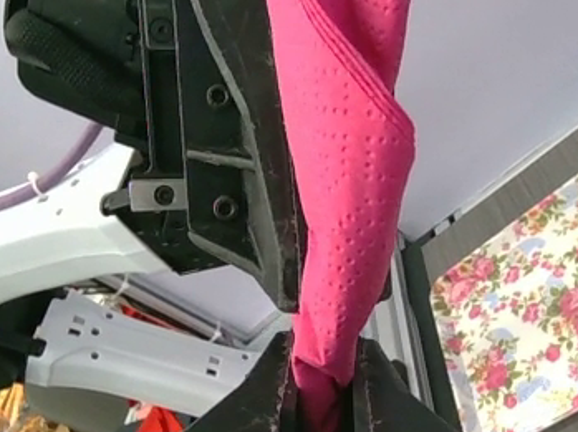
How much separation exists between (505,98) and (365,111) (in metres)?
0.664

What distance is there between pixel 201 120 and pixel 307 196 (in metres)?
0.088

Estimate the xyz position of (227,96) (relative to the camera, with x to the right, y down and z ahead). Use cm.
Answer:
(-1.6, -3.1, 17.7)

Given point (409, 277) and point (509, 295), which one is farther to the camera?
point (409, 277)

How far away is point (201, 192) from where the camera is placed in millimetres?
183

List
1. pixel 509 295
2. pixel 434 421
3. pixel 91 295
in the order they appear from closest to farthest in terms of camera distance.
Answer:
1. pixel 434 421
2. pixel 509 295
3. pixel 91 295

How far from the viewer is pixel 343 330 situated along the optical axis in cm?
10.2

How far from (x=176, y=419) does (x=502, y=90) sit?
0.602 meters

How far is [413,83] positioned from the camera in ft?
2.283

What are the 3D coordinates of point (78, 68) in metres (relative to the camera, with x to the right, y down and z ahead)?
(-0.082, -0.058, 0.269)

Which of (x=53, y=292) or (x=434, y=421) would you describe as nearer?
(x=434, y=421)

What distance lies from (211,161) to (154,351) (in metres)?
0.344

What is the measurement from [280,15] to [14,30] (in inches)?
7.71

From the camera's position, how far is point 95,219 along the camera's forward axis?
0.333 m

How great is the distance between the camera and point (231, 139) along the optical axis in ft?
0.589

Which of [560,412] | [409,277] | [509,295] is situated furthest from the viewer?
[409,277]

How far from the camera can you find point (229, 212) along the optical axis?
0.182m

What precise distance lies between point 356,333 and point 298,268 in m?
0.016

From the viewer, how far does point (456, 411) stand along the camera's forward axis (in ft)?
1.854

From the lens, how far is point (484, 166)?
0.757 metres

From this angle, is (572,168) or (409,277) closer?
(572,168)

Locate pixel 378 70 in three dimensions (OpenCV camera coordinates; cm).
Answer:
(1.3, -2.0, 9.1)

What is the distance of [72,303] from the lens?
490mm
